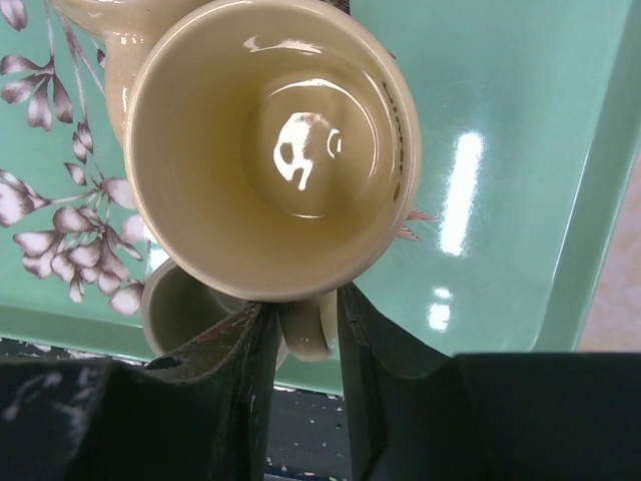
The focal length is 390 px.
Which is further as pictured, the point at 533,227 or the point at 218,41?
the point at 533,227

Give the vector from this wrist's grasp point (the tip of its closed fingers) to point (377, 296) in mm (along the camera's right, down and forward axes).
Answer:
(34, 8, 62)

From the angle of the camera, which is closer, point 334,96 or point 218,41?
point 218,41

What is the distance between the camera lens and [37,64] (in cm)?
19.9

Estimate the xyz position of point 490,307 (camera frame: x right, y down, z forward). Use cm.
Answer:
(8.9, 3.3, 20.5)

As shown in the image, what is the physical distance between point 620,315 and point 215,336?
21.1 cm

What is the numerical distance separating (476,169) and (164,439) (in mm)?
181

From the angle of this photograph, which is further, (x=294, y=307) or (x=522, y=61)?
(x=522, y=61)

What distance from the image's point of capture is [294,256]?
127 millimetres

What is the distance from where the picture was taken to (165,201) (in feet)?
0.38

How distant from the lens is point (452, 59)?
0.585 ft

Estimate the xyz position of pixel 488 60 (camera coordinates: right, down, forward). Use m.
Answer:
(0.076, -0.083, 0.177)

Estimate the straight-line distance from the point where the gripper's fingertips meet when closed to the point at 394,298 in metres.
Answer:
0.08

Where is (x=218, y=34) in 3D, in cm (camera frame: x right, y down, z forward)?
(-2.7, -5.6, 10.4)

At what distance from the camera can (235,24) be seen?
10.3 cm

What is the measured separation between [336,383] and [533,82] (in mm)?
180

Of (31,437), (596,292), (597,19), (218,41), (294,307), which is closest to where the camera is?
(31,437)

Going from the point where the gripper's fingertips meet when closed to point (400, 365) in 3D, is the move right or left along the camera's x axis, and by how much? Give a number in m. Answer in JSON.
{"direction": "right", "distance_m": 0.019}

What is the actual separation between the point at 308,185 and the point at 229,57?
0.05m

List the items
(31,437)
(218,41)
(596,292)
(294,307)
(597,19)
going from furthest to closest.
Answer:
(596,292), (597,19), (294,307), (218,41), (31,437)

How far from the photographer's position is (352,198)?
14.1 cm

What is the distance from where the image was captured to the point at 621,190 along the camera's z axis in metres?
0.17

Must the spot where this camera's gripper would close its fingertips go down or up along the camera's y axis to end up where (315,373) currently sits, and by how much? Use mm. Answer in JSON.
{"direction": "down", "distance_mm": 53}

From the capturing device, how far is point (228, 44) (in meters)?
0.11

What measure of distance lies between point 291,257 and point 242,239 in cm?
1.7

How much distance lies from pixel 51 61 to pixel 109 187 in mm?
68

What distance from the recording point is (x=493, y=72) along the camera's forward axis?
0.18 m
